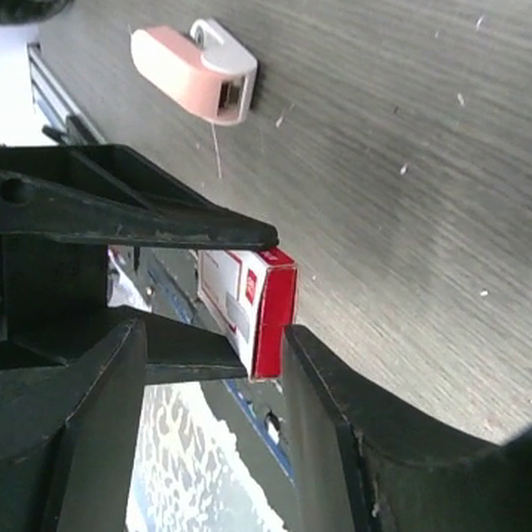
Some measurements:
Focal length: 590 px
Give me the range from the camera to the small white-and-pink stapler. (in mm) A rough figure will do.
Around 257 mm
Looking at the picture, what's the actual width of the small white-and-pink stapler, in mm? A rough figure will do.
Around 62 mm
